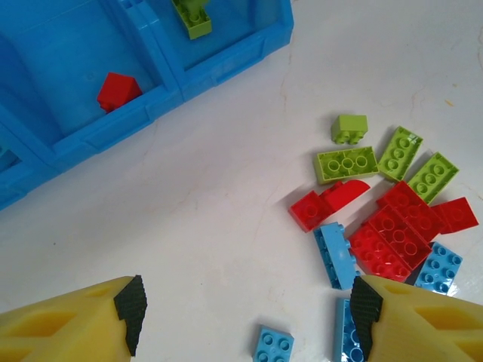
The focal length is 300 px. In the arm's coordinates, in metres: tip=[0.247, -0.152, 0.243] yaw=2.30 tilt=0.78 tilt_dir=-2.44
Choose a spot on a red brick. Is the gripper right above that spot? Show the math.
Red brick: pixel (117, 90)
Going straight down, the gripper lands at: (241, 284)
Offset right in the image ≈ -0.138 m
Offset up in the image ≈ 0.207 m
Image right, in the arm's axes = (cos(yaw), sin(yaw)) = (cos(2.30), sin(2.30)) = (-0.666, 0.746)
Image up, in the arm's axes = (-sin(yaw), cos(yaw)) = (-0.746, -0.666)
Move = offset right × image right + offset up × image up = -0.138 × (-0.666, 0.746) + 0.207 × (-0.746, -0.666) = (-0.063, -0.241) m
Target = tip + move = (0.247, -0.152) + (-0.063, -0.241) = (0.184, -0.393) m
Length of the move = √((-0.063)² + (-0.241)²) = 0.249 m
Lined up (within 0.02 m)? 0.249 ≥ 0.02, so no
